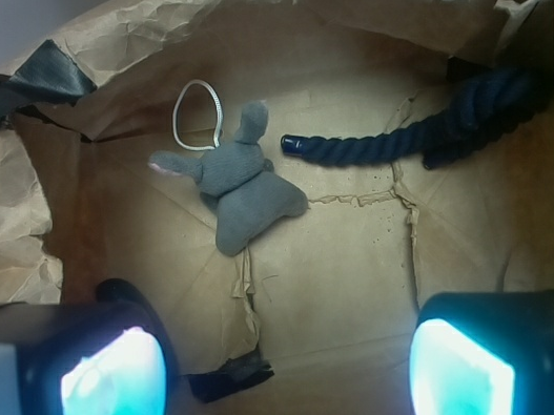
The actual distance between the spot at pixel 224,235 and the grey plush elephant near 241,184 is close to 0.03 metres.
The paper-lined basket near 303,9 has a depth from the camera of 0.18 metres.
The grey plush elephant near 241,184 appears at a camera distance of 0.18 metres.
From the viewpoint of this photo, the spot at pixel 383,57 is 0.22 metres away.
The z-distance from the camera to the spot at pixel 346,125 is 0.22 metres.
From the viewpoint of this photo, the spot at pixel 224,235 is 0.19 metres away.
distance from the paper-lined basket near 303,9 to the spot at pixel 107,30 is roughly 0.11 metres
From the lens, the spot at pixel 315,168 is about 0.22 metres away.
